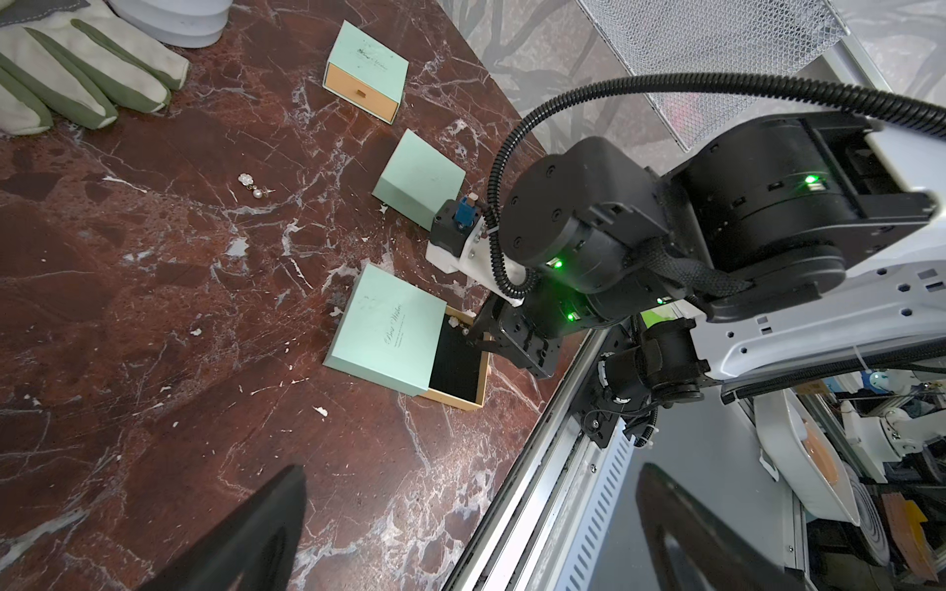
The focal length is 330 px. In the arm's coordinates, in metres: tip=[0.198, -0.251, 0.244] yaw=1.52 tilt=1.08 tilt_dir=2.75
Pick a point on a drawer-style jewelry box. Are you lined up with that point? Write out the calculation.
Drawer-style jewelry box: at (388, 331)
Where the gripper would land if lowered vertically: (319, 489)
Gap right in the picture ≈ 0.030 m
Gap up in the picture ≈ 0.121 m
Picture right, in the arm's axes = (cos(yaw), sin(yaw)) = (cos(1.52), sin(1.52)) = (0.051, 0.999)
Picture up, in the arm's axes = (-sin(yaw), cos(yaw)) = (-0.999, 0.051)
Move = gap right × picture right + gap up × picture up = 0.030 × (0.051, 0.999) + 0.121 × (-0.999, 0.051) = (-0.119, 0.036) m
Goal = tip + move = (0.198, -0.251) + (-0.119, 0.036) = (0.079, -0.215) m
Length of the move = √((-0.119)² + 0.036²) = 0.124 m
Lined up (within 0.02 m)? 0.124 ≥ 0.02, so no
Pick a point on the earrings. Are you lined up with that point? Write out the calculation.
Earrings: at (454, 321)
Where the gripper would land if lowered vertically: (319, 489)
Gap right in the picture ≈ 0.106 m
Gap up in the picture ≈ 0.153 m
Picture right, in the arm's axes = (cos(yaw), sin(yaw)) = (cos(1.52), sin(1.52)) = (0.051, 0.999)
Picture up, in the arm's axes = (-sin(yaw), cos(yaw)) = (-0.999, 0.051)
Move = gap right × picture right + gap up × picture up = 0.106 × (0.051, 0.999) + 0.153 × (-0.999, 0.051) = (-0.147, 0.114) m
Goal = tip + move = (0.198, -0.251) + (-0.147, 0.114) = (0.051, -0.137) m
Length of the move = √((-0.147)² + 0.114²) = 0.186 m
Lined up (within 0.02 m)? 0.186 ≥ 0.02, so no
